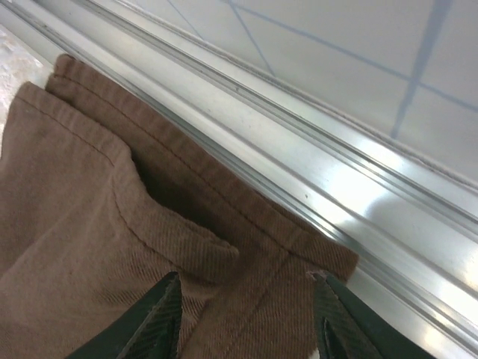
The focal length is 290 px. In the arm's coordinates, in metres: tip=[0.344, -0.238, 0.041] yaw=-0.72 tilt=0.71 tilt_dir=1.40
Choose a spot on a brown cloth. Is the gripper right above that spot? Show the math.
Brown cloth: at (248, 256)
Where the gripper would land: (275, 273)
Gap right in the picture ≈ -0.012 m
Gap up in the picture ≈ 0.006 m
Picture right, in the arm's axes = (cos(yaw), sin(yaw)) = (cos(-0.72), sin(-0.72)) = (0.752, -0.659)
Picture up, in the arm's axes = (-sin(yaw), cos(yaw)) = (0.659, 0.752)
Move = gap right * picture right + gap up * picture up = -0.012 * (0.752, -0.659) + 0.006 * (0.659, 0.752) = (-0.005, 0.012) m
Goal = tip + move = (0.344, -0.238) + (-0.005, 0.012) = (0.339, -0.226) m
Length of the move = sqrt((-0.005)^2 + 0.012^2) = 0.013 m
Lined up (within 0.02 m)? 0.013 < 0.02, so yes
